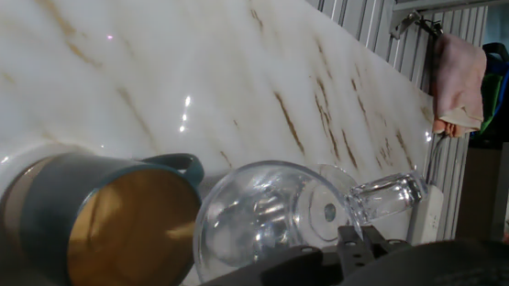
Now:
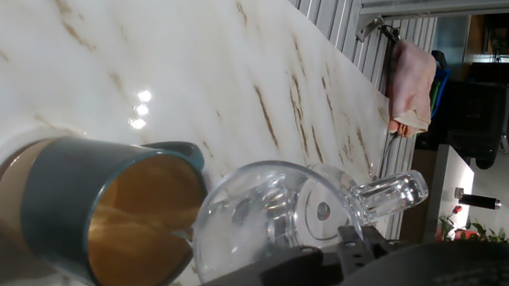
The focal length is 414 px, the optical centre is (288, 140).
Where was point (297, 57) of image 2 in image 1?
[322, 60]
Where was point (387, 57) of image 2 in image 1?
[429, 53]
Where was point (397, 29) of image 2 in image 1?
[439, 23]
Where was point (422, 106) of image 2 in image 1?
[472, 103]
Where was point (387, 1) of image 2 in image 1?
out of view
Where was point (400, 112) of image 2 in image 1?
[445, 110]
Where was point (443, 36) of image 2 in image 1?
[506, 26]
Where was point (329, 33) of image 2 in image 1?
[358, 33]
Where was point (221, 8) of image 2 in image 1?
[233, 16]
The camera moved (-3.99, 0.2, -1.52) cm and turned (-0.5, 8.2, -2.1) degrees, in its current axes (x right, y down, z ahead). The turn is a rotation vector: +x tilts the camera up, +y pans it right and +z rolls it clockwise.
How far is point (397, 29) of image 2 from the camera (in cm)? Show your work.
Match in image 1: (439, 23)
Lens distortion: small
Without the rotation = (439, 23) rotated by (0.5, -8.2, 2.1) degrees = (379, 28)
Disparity in x = 379 - 397 = -18 px
Pixels from centre = 379 - 288 = 91 px
Depth = (focal length × move right - pixels from centre × move ahead) / disparity = (414 × (-3.99) - 91 × (-1.52)) / (-18) = (-1651.86 - (-138.32)) / (-18) = -1513.54 / (-18) = 84.1 cm
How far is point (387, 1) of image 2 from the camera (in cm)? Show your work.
Match in image 1: out of view, so can't triangulate
Depth by eye ≈ 67.1 cm
